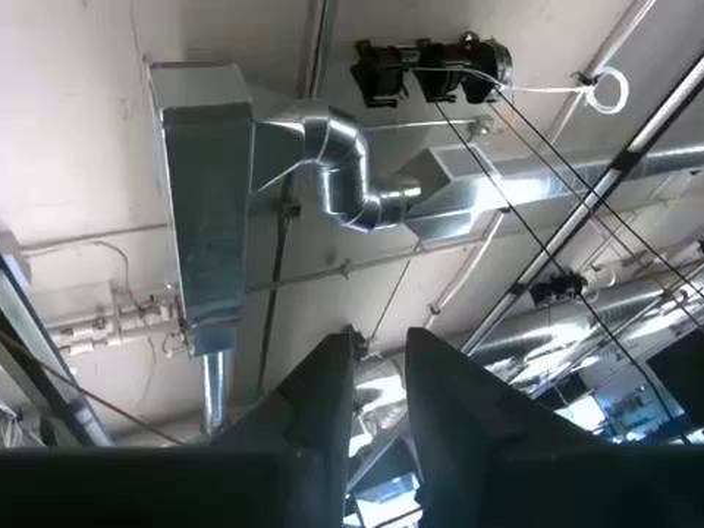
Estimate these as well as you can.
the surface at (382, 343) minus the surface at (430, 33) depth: 4 ft
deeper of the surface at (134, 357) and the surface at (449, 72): The surface at (134, 357)
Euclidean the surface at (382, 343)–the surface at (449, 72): 5 ft
